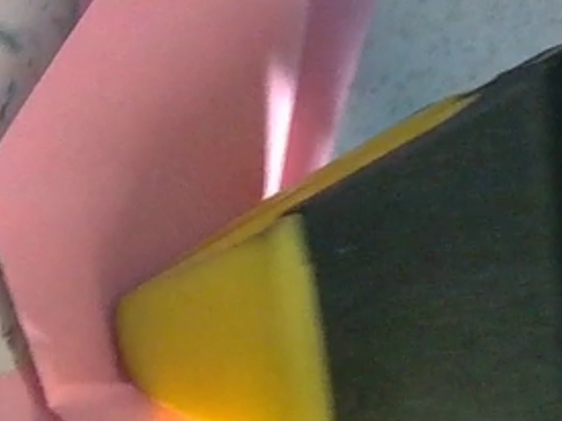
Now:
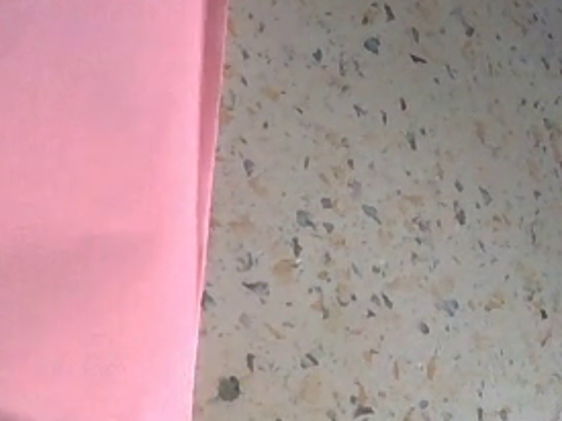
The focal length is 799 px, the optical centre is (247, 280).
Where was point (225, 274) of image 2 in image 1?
hidden
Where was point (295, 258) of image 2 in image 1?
hidden
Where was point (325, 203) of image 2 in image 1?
hidden
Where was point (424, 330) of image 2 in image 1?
hidden
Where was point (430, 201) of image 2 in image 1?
hidden
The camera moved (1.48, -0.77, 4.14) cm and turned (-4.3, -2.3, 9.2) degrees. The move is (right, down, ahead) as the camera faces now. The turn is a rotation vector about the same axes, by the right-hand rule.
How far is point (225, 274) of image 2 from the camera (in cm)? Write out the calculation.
In image 1: hidden, so can't triangulate
Depth ≈ 11.1 cm
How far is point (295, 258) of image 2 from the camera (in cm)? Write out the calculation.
In image 1: hidden, so can't triangulate
Depth ≈ 11.9 cm
